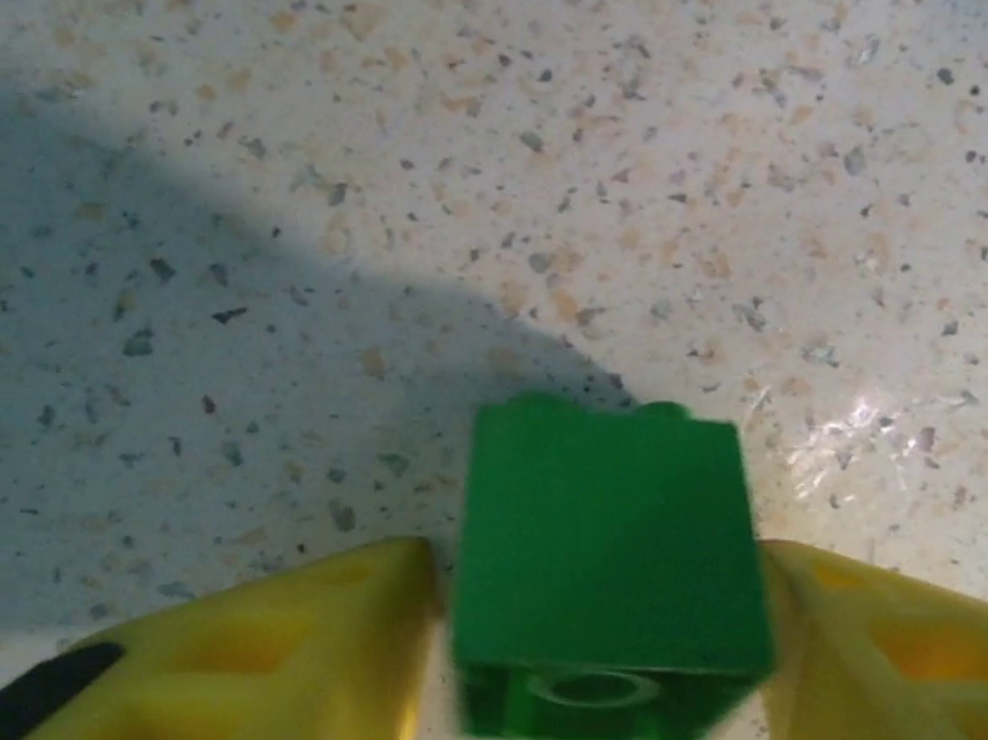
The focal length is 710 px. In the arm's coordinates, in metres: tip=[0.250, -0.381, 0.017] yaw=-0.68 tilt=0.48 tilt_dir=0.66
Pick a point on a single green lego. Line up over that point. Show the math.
Single green lego: at (608, 519)
Where the gripper would land: (589, 577)
Gap right in the image ~ 0.000 m
Gap up in the image ~ 0.013 m
Image right, in the arm's axes = (cos(yaw), sin(yaw)) = (cos(-0.68), sin(-0.68)) = (0.778, -0.629)
Image up, in the arm's axes = (-sin(yaw), cos(yaw)) = (0.629, 0.778)
Move = gap right * image right + gap up * image up = 0.000 * (0.778, -0.629) + 0.013 * (0.629, 0.778) = (0.008, 0.010) m
New position = tip + move = (0.250, -0.381) + (0.008, 0.010) = (0.258, -0.371) m
Length of the move = sqrt(0.008**2 + 0.010**2) = 0.013 m
Lined up before moving (within 0.02 m)? 0.013 < 0.02, so yes
